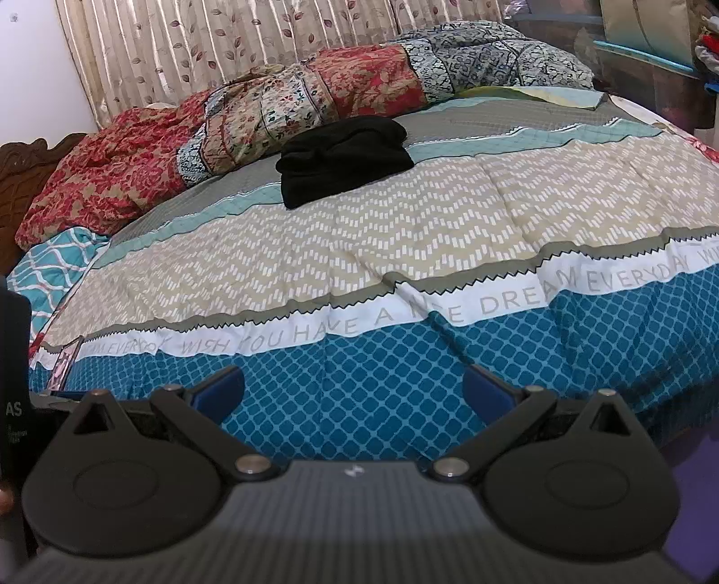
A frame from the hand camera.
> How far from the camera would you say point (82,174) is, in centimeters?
82.7 centimeters.
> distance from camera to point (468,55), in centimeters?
64.9 centimeters.
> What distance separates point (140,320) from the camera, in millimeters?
385 millimeters.
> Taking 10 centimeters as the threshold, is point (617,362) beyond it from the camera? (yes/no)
Yes.
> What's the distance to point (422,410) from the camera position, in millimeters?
205 millimeters.
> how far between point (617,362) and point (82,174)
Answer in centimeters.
136.8 centimeters.
